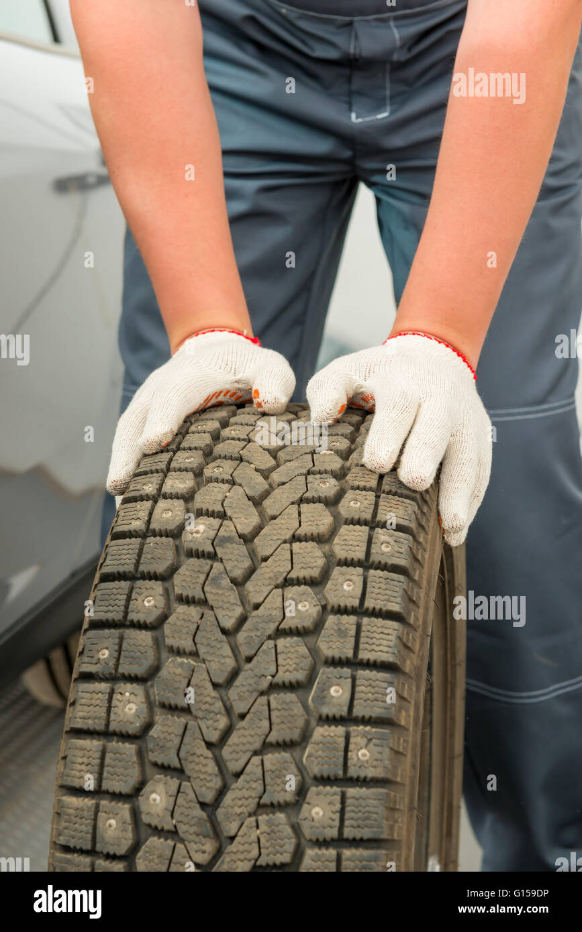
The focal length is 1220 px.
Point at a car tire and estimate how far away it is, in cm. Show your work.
Location: (266, 666)
Opposite edges: (229, 870), (307, 412)
Apparent size = √((307 − 229)² + (870 − 412)²) = 465 px
Actual size ≈ 27.9 cm
Distance from the camera = focal length × actual size ÷ apparent size = 1220 × 27.9 ÷ 465 = 73.2 cm
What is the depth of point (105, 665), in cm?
74.8
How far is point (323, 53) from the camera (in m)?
1.002
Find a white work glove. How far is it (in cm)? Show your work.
Location: (415, 420)
Opposite edges: (357, 353), (482, 496)
Apparent size = √((482 − 357)² + (496 − 353)²) = 190 px
Actual size ≈ 12.8 cm
Distance from the camera = focal length × actual size ÷ apparent size = 1220 × 12.8 ÷ 190 = 82.2 cm
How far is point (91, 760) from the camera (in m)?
0.730
